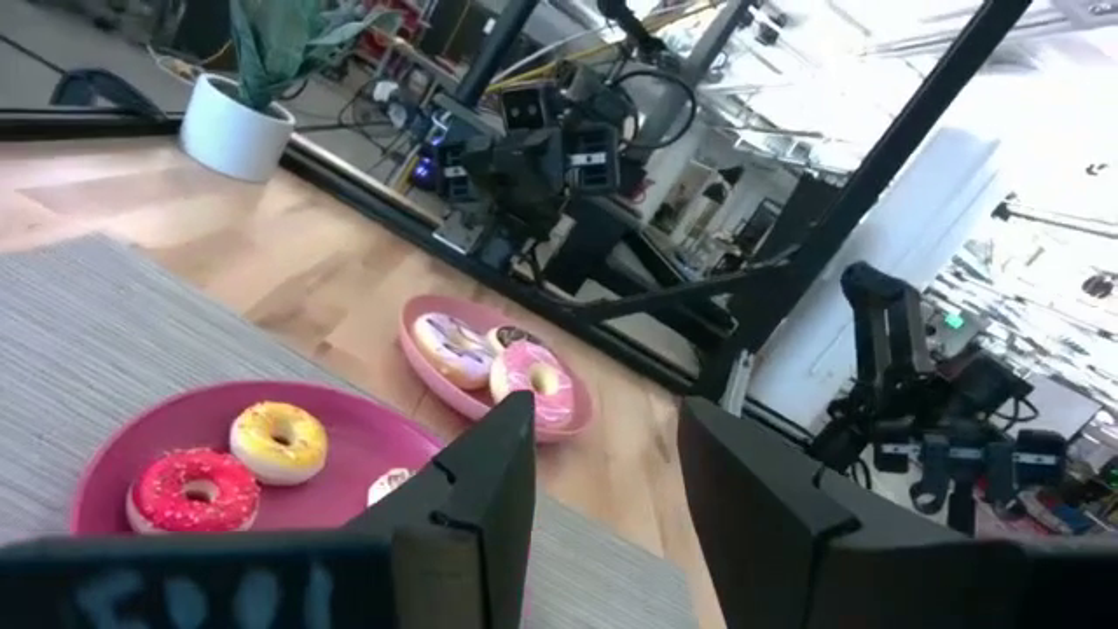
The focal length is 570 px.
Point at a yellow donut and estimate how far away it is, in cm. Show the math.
Position in the image: (276, 435)
Opposite edges: (247, 409), (313, 475)
Apparent size = √((313 - 247)² + (475 - 409)²) = 93 px
Physical size ≈ 4.3 cm
Depth = focal length · physical size / apparent size = 570 · 4.3 / 93 = 26.4 cm
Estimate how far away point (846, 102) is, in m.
3.48
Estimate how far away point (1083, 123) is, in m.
3.05
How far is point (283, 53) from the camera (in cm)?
52.8
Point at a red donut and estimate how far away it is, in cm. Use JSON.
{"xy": [196, 490], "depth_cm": 22.5}
